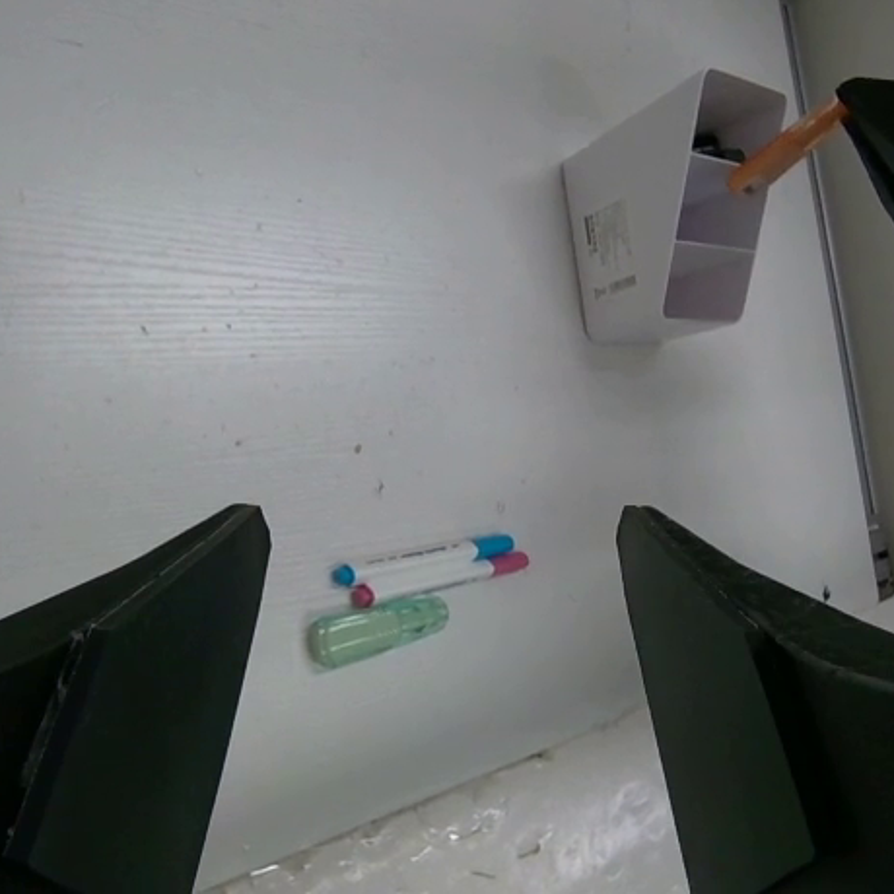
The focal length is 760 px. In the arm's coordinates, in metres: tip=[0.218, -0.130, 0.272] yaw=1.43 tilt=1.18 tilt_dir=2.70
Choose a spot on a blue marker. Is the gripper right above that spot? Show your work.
Blue marker: at (475, 549)
Spot straight below the gripper: (137, 561)
Gap right in the picture: about 0.194 m
Gap up in the picture: about 0.010 m
Picture right, in the arm's axes = (cos(yaw), sin(yaw)) = (cos(1.43), sin(1.43)) = (0.140, 0.990)
Picture up, in the arm's axes = (-sin(yaw), cos(yaw)) = (-0.990, 0.140)
Move = gap right * picture right + gap up * picture up = 0.194 * (0.140, 0.990) + 0.010 * (-0.990, 0.140) = (0.017, 0.193) m
New position = tip + move = (0.218, -0.130) + (0.017, 0.193) = (0.235, 0.063) m
Length of the move = sqrt(0.017^2 + 0.193^2) = 0.194 m
Lined up (within 0.02 m)? 0.194 >= 0.02, so no
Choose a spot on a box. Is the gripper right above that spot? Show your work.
Box: at (665, 241)
Spot straight below the gripper: (137, 561)
Gap right in the picture: about 0.287 m
Gap up in the picture: about 0.204 m
Picture right, in the arm's axes = (cos(yaw), sin(yaw)) = (cos(1.43), sin(1.43)) = (0.140, 0.990)
Picture up, in the arm's axes = (-sin(yaw), cos(yaw)) = (-0.990, 0.140)
Move = gap right * picture right + gap up * picture up = 0.287 * (0.140, 0.990) + 0.204 * (-0.990, 0.140) = (-0.162, 0.313) m
New position = tip + move = (0.218, -0.130) + (-0.162, 0.313) = (0.056, 0.183) m
Length of the move = sqrt((-0.162)^2 + 0.313^2) = 0.352 m
Lined up (within 0.02 m)? 0.352 >= 0.02, so no
